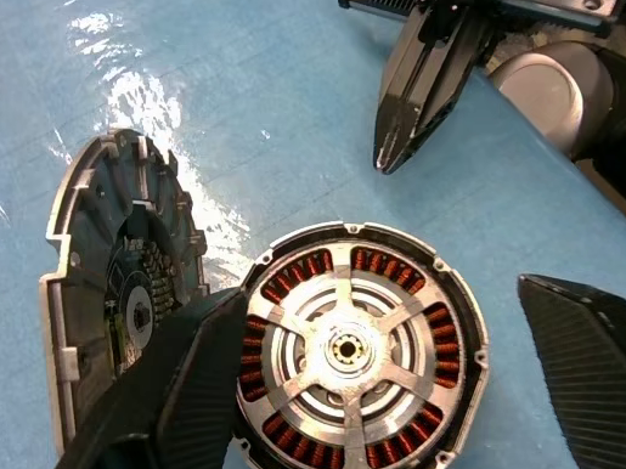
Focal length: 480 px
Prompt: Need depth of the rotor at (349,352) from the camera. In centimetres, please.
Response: Its depth is about 14.6 cm.

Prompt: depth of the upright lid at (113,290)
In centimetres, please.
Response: It's about 11.2 cm away.

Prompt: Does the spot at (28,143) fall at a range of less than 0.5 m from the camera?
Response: yep

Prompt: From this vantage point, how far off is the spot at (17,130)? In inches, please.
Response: It's roughly 9.6 in from the lens.

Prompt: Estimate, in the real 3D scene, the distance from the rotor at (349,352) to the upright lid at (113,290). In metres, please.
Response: It's about 0.070 m.

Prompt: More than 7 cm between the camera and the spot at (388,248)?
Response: yep

